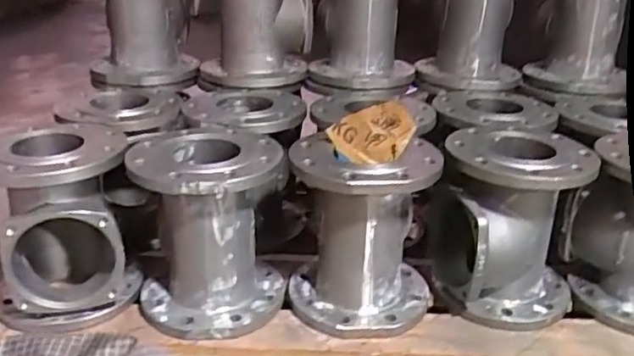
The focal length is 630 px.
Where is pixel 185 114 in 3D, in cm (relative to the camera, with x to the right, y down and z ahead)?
(-21.7, -10.4, 103.0)

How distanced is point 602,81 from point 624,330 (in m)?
0.462

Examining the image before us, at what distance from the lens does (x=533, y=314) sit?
35.89 inches

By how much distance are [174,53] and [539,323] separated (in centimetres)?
83.4

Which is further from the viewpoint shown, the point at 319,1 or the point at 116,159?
the point at 319,1

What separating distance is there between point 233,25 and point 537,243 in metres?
0.746

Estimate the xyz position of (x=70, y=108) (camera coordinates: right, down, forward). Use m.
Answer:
(-0.407, -0.116, 1.036)

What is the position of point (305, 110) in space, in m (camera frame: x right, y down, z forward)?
(-0.020, -0.117, 1.084)

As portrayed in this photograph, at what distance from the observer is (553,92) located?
113.8 cm

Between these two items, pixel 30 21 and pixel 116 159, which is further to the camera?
pixel 30 21

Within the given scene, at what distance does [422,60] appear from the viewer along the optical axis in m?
1.212

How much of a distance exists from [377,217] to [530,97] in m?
0.450

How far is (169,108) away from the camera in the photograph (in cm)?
104.1

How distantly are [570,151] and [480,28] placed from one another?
366 mm

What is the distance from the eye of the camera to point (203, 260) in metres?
0.911

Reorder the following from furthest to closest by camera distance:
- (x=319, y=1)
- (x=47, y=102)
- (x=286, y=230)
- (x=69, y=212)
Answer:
(x=47, y=102), (x=319, y=1), (x=286, y=230), (x=69, y=212)

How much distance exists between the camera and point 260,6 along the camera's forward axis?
119.2 cm

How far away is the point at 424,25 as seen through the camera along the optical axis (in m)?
1.198

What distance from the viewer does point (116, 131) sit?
96.9cm

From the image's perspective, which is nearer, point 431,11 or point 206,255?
point 206,255

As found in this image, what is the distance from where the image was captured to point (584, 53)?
3.835 ft

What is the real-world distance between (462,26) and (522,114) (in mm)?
238

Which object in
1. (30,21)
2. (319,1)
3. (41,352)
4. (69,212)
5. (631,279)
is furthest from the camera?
(30,21)
